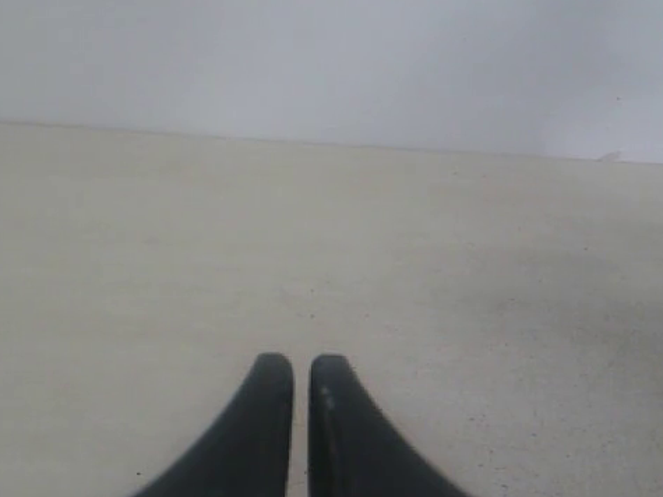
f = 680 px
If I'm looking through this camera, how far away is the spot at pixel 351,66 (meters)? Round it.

0.67 m

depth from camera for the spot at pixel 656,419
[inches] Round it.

16 in

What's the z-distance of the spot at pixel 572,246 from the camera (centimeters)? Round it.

56 cm

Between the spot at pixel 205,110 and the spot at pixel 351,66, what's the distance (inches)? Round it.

6 in

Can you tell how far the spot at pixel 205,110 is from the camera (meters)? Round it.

0.69 m

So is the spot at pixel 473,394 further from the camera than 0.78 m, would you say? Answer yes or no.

no

